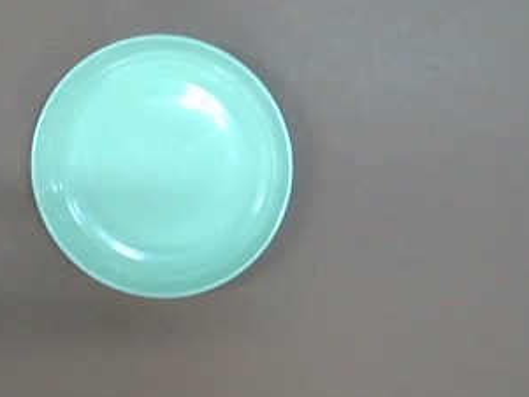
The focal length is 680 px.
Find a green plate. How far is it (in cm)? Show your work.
Location: (162, 167)
Edges: (30, 166), (292, 166)
Size in pixels = 292 - 30 = 262 px
True size: about 20.0 cm
Depth = focal length * true size / size in pixels = 680 * 20.0 / 262 = 51.9 cm
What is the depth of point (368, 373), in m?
0.569
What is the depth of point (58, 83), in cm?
52.7
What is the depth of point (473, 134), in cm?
52.8
